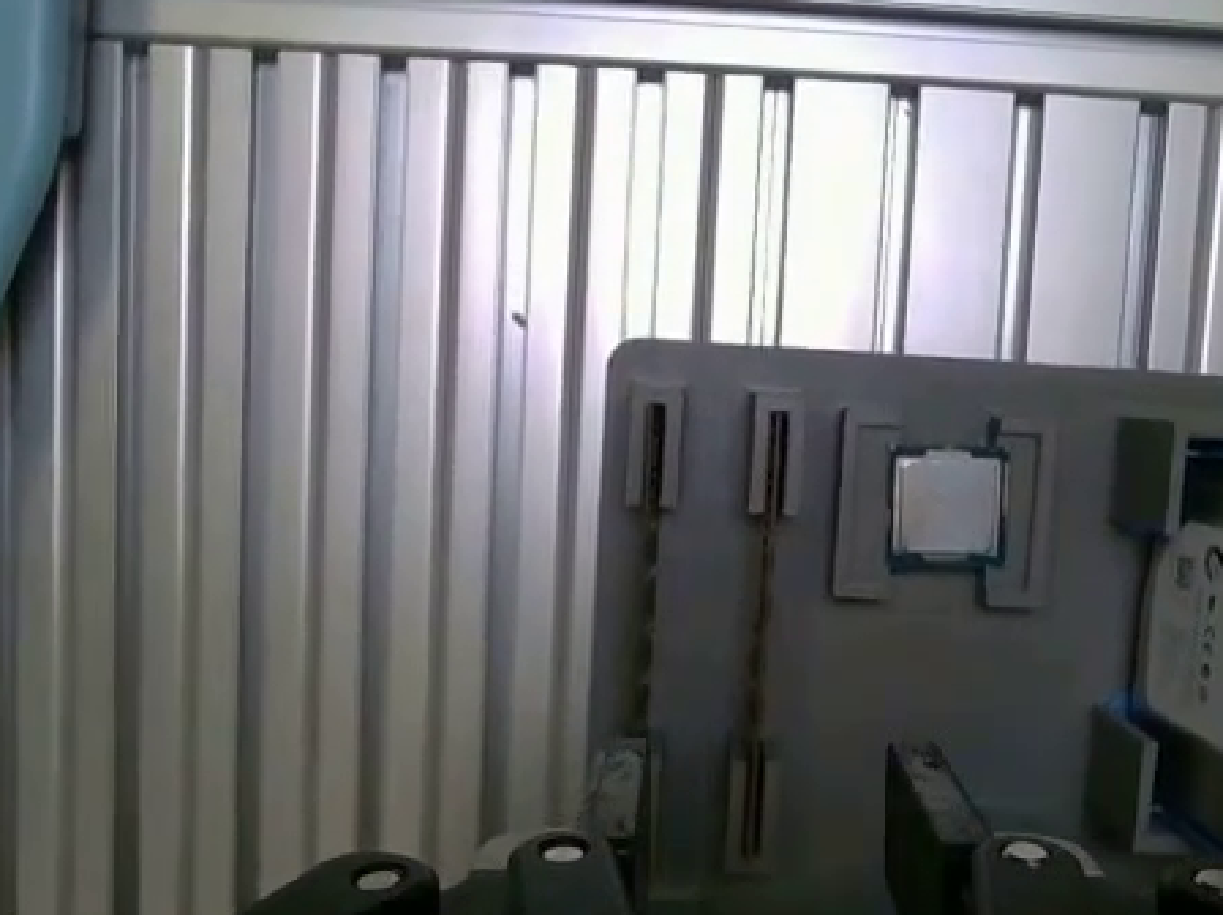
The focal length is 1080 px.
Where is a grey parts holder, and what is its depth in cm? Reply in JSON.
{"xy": [753, 458], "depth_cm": 31.6}
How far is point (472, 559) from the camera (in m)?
0.344
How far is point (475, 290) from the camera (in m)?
0.338
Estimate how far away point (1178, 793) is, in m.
0.306
